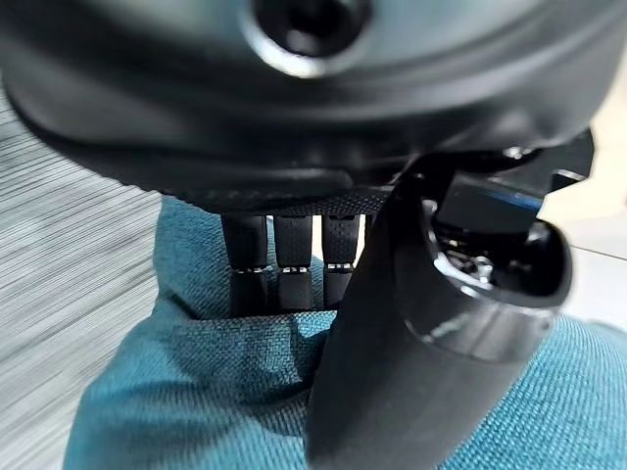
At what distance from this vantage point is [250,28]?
1.50 inches

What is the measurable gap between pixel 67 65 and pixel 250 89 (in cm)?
2.5

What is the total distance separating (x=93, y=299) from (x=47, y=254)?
130 mm

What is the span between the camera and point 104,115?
46 mm

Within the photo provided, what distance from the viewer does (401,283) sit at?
0.061 metres

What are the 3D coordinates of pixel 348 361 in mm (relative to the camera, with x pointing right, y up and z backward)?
(5, -30, -78)

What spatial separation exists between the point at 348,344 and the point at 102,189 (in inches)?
26.06

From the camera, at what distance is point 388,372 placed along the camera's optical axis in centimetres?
6.7

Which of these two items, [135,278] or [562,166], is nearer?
[562,166]

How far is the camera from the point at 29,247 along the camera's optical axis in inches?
20.70

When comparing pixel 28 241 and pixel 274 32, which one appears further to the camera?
pixel 28 241

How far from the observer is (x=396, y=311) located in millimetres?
62

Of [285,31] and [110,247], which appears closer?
[285,31]

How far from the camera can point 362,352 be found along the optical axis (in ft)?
0.238

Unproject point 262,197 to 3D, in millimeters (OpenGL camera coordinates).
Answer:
(-16, 12, -74)

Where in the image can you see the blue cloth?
[197, 393]

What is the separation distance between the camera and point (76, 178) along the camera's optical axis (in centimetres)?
53.0

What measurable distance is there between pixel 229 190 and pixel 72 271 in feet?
2.324
